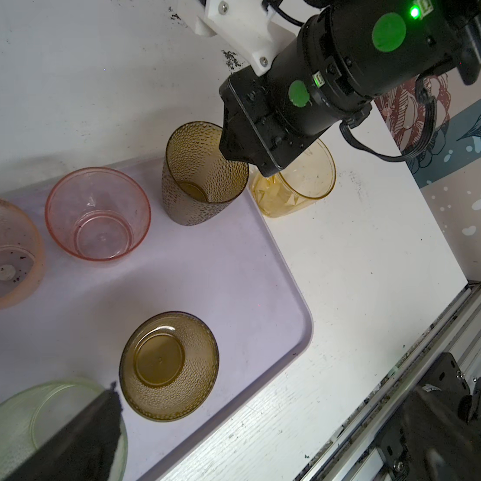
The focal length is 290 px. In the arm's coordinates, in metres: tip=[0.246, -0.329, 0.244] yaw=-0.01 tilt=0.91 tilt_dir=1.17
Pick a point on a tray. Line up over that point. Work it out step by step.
Tray: pixel (210, 270)
Going straight down, the gripper lands at: (155, 371)
Error right in the image ≈ 0.049 m
Error up in the image ≈ 0.098 m
Image right, in the arm's axes = (cos(yaw), sin(yaw)) = (cos(-0.01), sin(-0.01)) = (1.000, -0.010)
Image up, in the arm's axes = (-sin(yaw), cos(yaw)) = (0.010, 1.000)
Move = error right · image right + error up · image up = 0.049 · (1.000, -0.010) + 0.098 · (0.010, 1.000) = (0.050, 0.098) m
Goal = tip + move = (0.246, -0.329) + (0.050, 0.098) = (0.296, -0.231) m
Length of the move = √(0.050² + 0.098²) = 0.110 m
Lined up to begin with (within 0.02 m)? 0.110 ≥ 0.02, so no
